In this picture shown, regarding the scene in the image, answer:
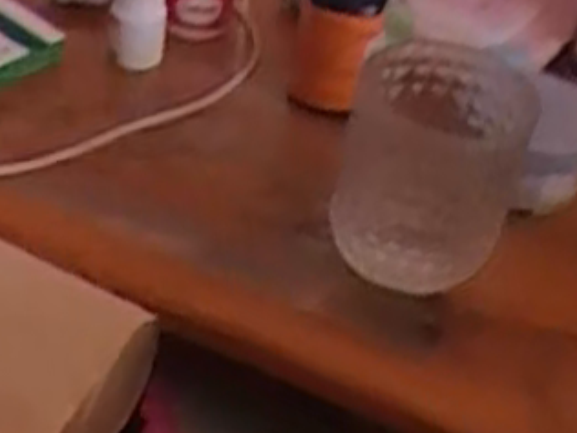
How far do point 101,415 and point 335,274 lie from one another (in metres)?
0.13

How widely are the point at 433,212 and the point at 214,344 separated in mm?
110

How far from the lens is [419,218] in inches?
20.09

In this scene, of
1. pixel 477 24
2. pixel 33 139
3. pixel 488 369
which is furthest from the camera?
pixel 477 24

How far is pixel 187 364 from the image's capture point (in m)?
0.56

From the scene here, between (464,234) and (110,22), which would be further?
(110,22)

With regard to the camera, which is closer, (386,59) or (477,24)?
(386,59)

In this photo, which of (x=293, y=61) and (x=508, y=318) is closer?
(x=508, y=318)

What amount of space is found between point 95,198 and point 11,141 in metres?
0.06

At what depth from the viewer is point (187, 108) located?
621 millimetres

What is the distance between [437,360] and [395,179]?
0.249ft

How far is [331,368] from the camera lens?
1.675 feet

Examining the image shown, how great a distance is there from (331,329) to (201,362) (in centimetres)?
7.3

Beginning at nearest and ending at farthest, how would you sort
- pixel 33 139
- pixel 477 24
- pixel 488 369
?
pixel 488 369 → pixel 33 139 → pixel 477 24

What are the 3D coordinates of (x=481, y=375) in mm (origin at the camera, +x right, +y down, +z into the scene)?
(78, 64, 510)

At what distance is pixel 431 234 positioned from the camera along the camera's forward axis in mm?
514

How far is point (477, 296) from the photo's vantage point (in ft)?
1.79

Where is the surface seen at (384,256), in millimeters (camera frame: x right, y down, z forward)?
(39, 17, 522)

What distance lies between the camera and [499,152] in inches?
19.91

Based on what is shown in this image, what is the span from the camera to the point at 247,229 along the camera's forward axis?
577 mm

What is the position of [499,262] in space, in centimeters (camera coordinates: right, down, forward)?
(9.4, 2.1, 56.7)

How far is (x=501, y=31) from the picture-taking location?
68.6 cm

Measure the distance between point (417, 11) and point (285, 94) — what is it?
0.300ft
